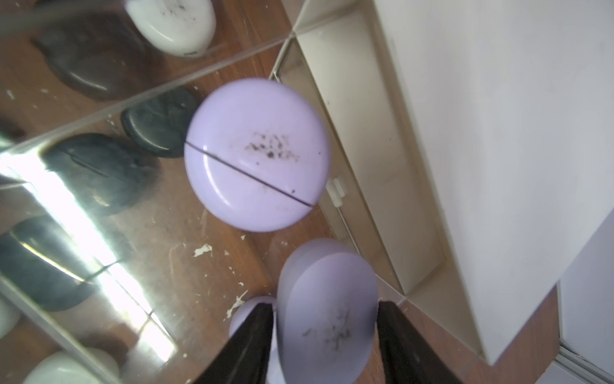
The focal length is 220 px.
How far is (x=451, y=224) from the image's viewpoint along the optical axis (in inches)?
3.24

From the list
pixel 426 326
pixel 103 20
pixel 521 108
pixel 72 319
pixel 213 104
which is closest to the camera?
pixel 213 104

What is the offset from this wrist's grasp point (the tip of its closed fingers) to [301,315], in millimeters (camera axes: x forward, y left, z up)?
(-18, 6, 10)

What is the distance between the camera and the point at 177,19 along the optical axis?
0.471ft

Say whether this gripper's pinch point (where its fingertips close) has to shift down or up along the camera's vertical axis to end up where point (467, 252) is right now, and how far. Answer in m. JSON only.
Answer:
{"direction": "up", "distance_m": 0.028}

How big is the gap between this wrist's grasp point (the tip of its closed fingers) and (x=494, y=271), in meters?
0.082

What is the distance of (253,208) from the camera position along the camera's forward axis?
76 mm

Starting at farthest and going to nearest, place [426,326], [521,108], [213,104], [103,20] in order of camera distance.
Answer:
[426,326] > [103,20] > [521,108] > [213,104]

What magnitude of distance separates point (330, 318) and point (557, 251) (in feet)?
0.468

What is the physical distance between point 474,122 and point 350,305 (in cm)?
8.0

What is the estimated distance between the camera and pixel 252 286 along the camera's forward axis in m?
0.201

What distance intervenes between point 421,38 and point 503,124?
53 millimetres

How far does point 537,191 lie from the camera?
4.21 inches

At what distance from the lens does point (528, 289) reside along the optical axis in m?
0.114

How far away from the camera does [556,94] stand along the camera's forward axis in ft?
0.345

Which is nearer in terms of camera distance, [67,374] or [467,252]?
[467,252]

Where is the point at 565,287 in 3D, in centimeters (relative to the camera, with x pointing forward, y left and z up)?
(43.4, -50.5, -17.9)

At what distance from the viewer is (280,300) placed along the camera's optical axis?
81 millimetres

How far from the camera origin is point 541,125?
102 millimetres

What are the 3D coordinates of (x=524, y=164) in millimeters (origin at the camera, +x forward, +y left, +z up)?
(99, -95, 12)

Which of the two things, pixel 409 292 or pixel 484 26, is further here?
pixel 409 292

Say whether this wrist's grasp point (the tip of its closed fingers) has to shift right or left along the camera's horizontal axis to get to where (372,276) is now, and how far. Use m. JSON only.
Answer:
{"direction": "right", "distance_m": 0.022}

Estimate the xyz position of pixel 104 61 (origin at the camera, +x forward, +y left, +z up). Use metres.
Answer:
(0.131, 0.131, 0.075)

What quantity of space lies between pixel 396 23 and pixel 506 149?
0.071 m

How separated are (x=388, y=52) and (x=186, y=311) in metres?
0.219

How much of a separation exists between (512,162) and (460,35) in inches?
2.24

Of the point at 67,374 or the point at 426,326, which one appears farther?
the point at 426,326
